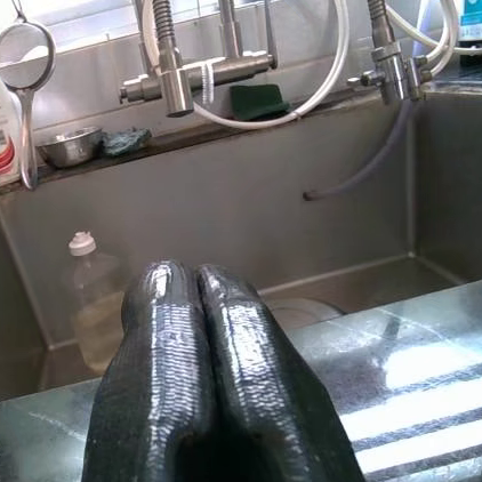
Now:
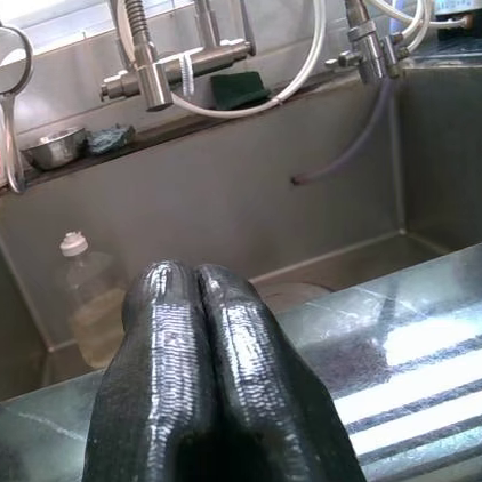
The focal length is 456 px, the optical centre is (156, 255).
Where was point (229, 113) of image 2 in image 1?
[246, 124]
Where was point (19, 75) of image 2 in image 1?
[40, 72]
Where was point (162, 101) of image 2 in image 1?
[183, 107]
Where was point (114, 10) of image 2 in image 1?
[140, 14]
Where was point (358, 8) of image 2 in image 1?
[384, 29]
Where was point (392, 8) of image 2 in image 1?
[416, 31]
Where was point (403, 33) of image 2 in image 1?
[428, 57]
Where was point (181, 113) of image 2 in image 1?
[199, 121]
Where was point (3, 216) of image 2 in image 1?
[14, 210]
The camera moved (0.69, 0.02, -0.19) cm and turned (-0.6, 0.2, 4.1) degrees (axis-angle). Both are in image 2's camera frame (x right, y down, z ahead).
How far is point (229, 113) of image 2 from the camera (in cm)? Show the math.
In image 1: (246, 124)
Lens distortion: small
Without the rotation = (246, 124) rotated by (0.6, -0.2, -4.1) degrees = (235, 113)
Parallax in x = 235 − 229 = 6 px, too small to triangulate
Depth by eye ≈ 52.1 cm
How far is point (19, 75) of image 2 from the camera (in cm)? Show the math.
In image 1: (40, 72)
Lens distortion: small
Without the rotation = (40, 72) rotated by (0.6, -0.2, -4.1) degrees = (25, 75)
Parallax in x = 25 − 19 = 6 px, too small to triangulate
Depth by eye ≈ 54.1 cm
